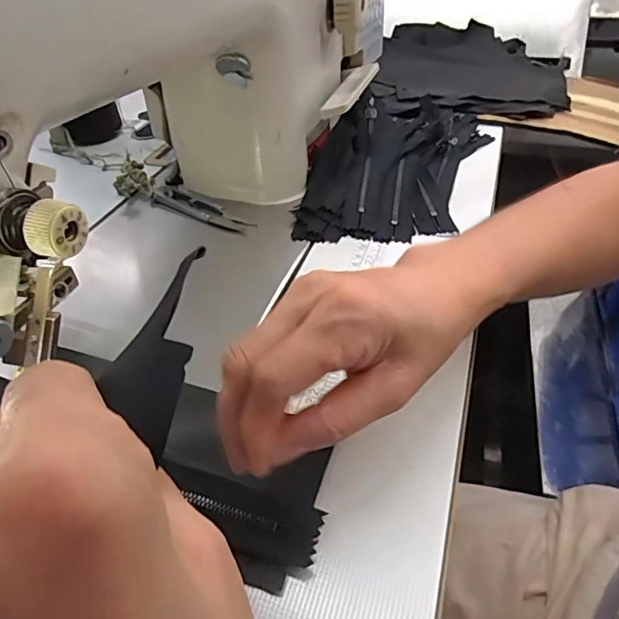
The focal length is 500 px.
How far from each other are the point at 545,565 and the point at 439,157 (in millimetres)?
332

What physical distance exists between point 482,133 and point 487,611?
41.0cm

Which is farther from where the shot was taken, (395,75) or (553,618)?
(395,75)

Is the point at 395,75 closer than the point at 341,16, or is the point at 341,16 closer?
the point at 341,16

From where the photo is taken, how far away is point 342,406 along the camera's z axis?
191 millimetres

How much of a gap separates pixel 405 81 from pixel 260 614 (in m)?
0.54

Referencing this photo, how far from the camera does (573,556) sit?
0.36 m

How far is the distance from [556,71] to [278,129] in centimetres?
38.1

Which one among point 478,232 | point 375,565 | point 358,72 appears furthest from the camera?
point 358,72

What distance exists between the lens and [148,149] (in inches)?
19.81

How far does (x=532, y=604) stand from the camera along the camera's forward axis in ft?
1.16

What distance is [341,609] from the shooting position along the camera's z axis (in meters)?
0.20

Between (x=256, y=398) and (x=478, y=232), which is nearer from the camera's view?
(x=256, y=398)

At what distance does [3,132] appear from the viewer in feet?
0.54

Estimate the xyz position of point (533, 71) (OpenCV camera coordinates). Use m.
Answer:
(0.256, -0.273, 0.576)

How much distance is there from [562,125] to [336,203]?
283 mm

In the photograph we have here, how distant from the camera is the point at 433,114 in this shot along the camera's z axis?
1.638 feet

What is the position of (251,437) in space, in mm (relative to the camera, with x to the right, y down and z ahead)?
(-22, 47, 186)

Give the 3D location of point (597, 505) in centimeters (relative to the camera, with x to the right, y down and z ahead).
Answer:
(21.3, 14.4, 39.1)

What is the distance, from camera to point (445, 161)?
45.6cm

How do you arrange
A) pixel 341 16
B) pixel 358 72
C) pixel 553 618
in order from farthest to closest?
pixel 358 72, pixel 341 16, pixel 553 618

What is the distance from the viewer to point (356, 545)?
0.695 feet

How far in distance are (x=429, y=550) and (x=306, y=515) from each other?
0.168 feet
